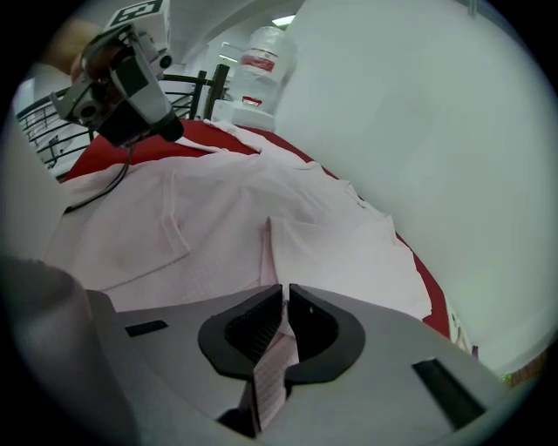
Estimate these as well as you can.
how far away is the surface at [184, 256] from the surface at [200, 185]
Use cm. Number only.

10.7

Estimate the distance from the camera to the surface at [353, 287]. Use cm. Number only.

14.7

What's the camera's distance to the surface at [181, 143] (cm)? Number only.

22.7

